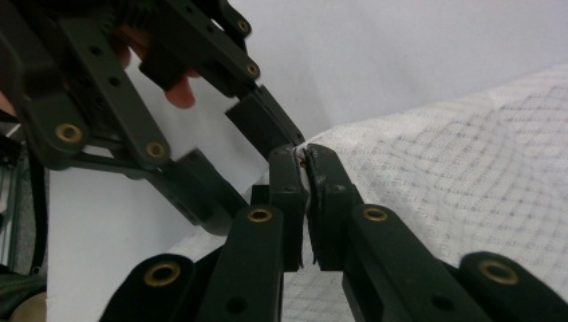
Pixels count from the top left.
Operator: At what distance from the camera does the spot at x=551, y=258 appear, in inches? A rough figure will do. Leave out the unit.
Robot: 5
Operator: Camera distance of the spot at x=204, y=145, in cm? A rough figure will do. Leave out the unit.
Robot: 19
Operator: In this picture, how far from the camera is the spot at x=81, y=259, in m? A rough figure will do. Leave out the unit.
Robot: 0.17
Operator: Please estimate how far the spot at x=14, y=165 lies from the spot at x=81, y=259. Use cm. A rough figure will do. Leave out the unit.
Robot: 143
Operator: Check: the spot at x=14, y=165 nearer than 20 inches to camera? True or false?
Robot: False
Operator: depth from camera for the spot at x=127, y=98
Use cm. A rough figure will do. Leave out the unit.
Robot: 9
